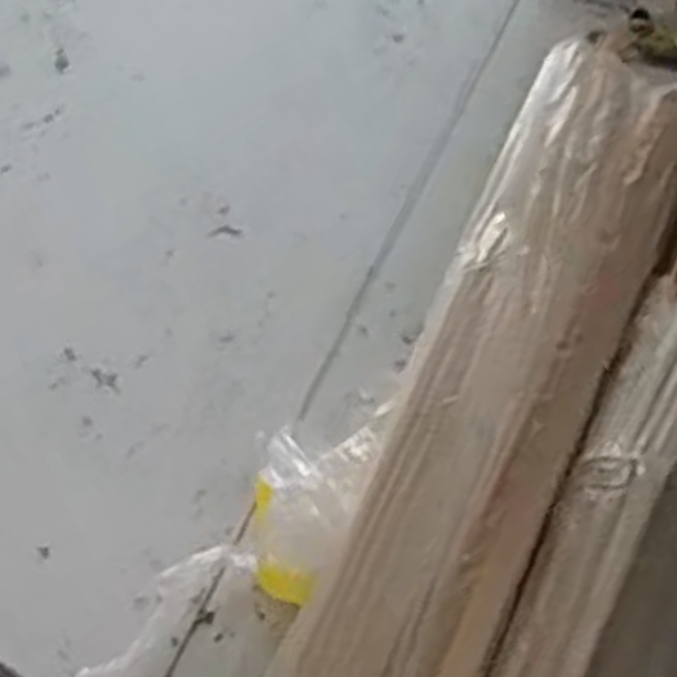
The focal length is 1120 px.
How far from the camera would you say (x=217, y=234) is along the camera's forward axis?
30.53 inches

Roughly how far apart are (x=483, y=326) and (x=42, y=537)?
0.281m

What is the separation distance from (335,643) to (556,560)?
0.125 metres

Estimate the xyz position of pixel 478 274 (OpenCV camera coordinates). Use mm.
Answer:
(75, -33, 633)

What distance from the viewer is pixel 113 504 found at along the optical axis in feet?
2.161

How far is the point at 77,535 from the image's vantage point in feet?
2.120

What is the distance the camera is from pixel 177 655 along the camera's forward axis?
60.0cm

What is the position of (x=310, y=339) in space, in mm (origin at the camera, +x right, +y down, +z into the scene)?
(-18, 2, 725)

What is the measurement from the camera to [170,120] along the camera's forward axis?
2.719 feet

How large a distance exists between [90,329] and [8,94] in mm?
220

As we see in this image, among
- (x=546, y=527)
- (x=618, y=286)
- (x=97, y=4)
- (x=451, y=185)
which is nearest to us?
(x=546, y=527)

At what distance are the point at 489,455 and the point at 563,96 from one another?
0.232m

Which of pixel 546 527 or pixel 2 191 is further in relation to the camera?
pixel 2 191

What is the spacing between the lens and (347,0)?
0.895 metres

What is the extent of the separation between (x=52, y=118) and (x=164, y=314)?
0.637 feet

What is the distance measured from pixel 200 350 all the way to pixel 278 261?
0.277 feet

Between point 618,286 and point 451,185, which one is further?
point 451,185

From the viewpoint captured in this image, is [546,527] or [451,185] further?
[451,185]

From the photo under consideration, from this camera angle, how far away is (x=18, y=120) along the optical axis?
830 mm

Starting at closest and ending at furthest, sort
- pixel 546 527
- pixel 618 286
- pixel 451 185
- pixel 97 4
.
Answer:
pixel 546 527 → pixel 618 286 → pixel 451 185 → pixel 97 4

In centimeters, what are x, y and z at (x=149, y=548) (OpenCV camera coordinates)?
(-11.1, 12.3, 64.3)

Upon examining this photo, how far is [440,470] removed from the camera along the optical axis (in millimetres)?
568

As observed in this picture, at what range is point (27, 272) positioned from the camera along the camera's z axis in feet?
2.488
